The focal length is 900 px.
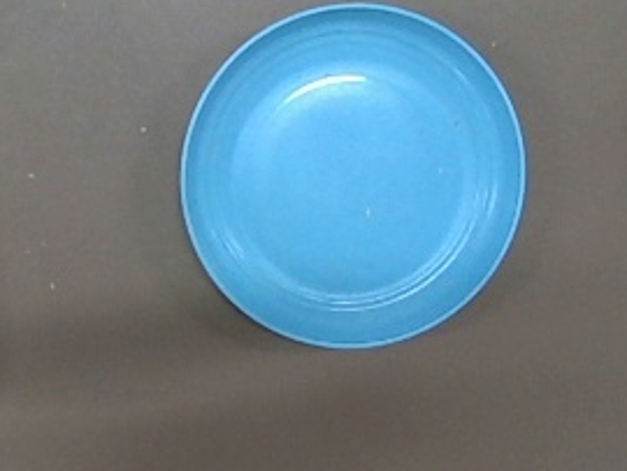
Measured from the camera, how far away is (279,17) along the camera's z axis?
0.528 meters

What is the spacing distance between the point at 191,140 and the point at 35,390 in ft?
0.612

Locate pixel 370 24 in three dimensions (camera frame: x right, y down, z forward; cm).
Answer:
(3.1, -11.9, 51.8)

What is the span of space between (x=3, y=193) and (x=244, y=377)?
18.6 cm

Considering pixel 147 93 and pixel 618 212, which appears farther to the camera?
pixel 618 212

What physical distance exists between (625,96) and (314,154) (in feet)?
0.617

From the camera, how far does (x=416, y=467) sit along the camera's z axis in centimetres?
57.8

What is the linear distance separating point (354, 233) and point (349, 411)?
0.377ft

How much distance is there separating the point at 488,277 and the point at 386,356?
0.080 metres

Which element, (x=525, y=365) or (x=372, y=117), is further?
(x=525, y=365)

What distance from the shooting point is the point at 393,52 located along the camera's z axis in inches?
20.73

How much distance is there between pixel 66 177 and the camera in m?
0.529

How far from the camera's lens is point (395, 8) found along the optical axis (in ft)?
1.676

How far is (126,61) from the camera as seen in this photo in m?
0.523

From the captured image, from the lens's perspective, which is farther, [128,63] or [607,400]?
[607,400]

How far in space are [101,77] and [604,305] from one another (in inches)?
13.26

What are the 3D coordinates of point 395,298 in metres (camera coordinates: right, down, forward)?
(0.048, 0.038, 0.549)

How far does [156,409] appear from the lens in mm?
556

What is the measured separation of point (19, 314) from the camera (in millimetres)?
538

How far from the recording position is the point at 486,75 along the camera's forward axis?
52.1cm

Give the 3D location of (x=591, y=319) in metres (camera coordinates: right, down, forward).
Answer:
(0.170, 0.052, 0.574)
